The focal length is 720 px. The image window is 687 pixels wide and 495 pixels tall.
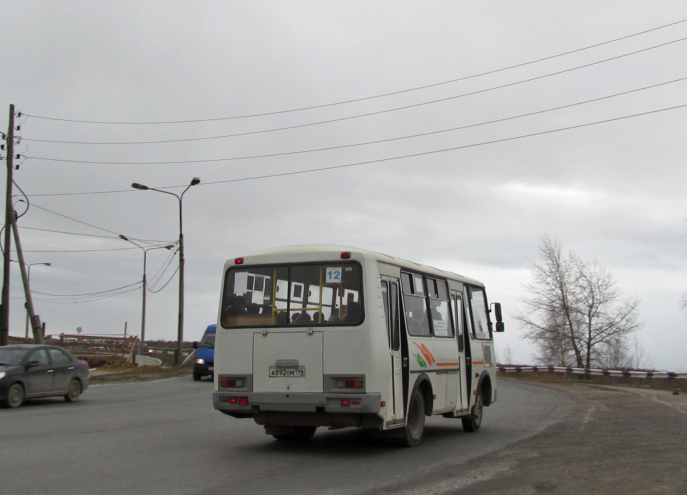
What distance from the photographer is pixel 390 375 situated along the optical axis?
9.97 m

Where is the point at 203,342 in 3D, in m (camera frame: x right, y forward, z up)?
(-5.75, 29.38, -3.88)

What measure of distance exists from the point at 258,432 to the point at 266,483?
17.4ft

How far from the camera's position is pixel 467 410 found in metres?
13.4

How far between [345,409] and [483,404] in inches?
231

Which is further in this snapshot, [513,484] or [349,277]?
[349,277]

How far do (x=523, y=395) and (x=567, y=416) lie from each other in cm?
938

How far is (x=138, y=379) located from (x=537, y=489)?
25042mm

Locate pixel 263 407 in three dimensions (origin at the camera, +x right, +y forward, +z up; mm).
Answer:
(-1128, 10086, -2257)

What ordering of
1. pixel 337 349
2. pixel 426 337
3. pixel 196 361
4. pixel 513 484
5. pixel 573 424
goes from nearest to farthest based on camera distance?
pixel 513 484 < pixel 337 349 < pixel 426 337 < pixel 573 424 < pixel 196 361

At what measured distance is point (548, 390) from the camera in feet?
104

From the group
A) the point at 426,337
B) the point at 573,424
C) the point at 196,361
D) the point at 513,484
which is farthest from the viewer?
the point at 196,361

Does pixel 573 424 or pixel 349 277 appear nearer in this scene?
pixel 349 277

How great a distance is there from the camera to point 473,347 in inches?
547

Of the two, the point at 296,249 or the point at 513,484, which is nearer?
the point at 513,484

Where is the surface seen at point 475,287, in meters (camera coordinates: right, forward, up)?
(2.76, 14.94, -0.84)

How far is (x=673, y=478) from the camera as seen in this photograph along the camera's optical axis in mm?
8219

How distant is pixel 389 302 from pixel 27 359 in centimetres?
1074

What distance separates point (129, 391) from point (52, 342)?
90.4 ft

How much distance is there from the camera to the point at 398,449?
10.8m

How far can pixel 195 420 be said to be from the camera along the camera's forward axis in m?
14.8

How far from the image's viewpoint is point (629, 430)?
14039 millimetres

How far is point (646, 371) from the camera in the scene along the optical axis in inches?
1753
